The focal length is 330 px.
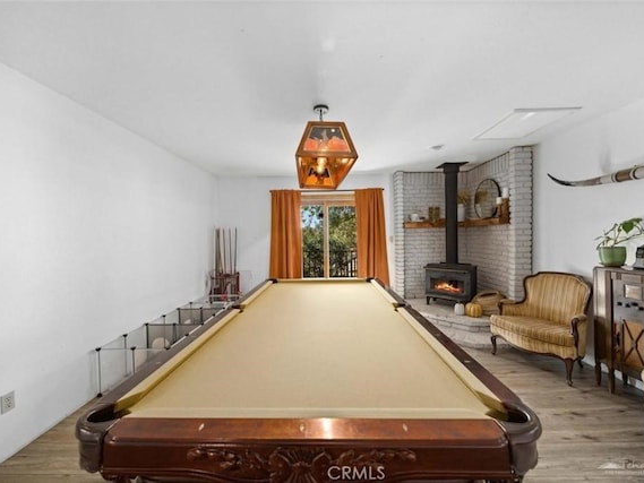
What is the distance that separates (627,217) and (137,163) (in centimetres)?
451

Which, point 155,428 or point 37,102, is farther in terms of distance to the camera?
point 37,102

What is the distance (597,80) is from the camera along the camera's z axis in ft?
7.45

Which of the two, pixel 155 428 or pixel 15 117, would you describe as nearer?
pixel 155 428

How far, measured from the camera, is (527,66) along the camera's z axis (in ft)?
6.66

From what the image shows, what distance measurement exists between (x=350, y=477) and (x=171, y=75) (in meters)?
2.28

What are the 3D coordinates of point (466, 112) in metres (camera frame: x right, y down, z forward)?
(1.23, -1.10, 2.79)

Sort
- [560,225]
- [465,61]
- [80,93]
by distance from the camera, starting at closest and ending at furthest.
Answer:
[465,61] < [80,93] < [560,225]

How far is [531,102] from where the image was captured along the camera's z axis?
2.61 meters

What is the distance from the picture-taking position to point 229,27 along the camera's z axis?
1.59 metres

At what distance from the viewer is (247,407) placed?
40.8 inches

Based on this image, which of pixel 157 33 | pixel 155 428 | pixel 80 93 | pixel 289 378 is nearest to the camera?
pixel 155 428

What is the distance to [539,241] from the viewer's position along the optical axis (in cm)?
394

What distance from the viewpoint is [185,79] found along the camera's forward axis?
2106mm

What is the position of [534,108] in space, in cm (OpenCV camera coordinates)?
(177, -111, 273)

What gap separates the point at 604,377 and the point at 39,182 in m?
4.78

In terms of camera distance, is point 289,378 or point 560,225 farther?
point 560,225

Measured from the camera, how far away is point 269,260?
18.3 feet

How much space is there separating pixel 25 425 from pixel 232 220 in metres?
3.92

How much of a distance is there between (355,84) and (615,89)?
77.0 inches

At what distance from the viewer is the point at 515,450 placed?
34.3 inches

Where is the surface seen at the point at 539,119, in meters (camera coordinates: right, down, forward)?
(1.97, -1.11, 2.99)

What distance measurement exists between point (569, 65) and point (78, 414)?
408cm
